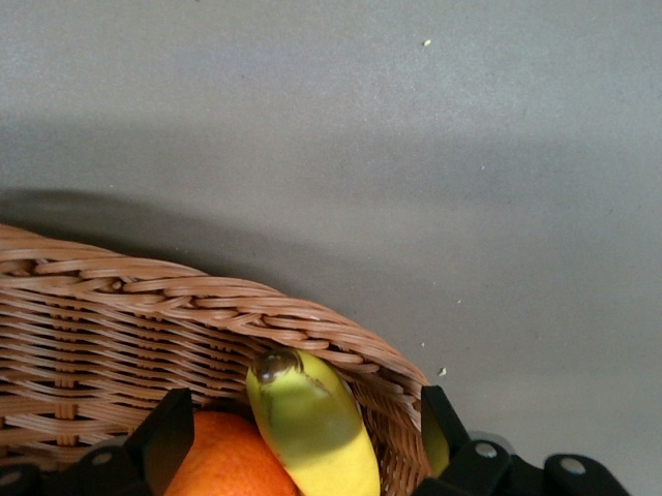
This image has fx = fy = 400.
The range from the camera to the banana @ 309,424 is 15 cm.
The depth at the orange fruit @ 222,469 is 15 cm.
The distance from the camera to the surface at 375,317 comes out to 22 cm.
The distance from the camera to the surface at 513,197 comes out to 21 cm.
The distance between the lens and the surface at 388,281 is 21 cm.
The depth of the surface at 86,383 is 19 cm.
